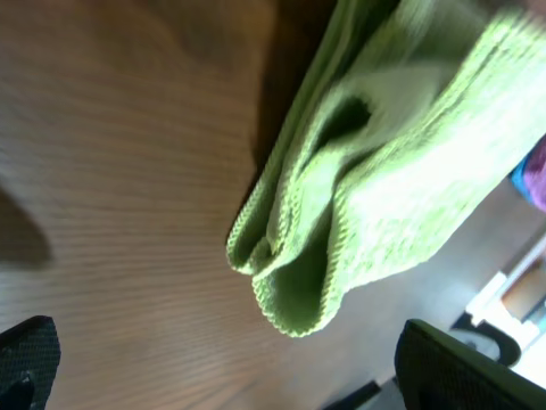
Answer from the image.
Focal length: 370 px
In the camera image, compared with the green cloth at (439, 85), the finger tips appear lower.
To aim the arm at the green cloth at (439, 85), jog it 5.4 cm right and 5.9 cm up.
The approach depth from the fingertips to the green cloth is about 2.3 cm.
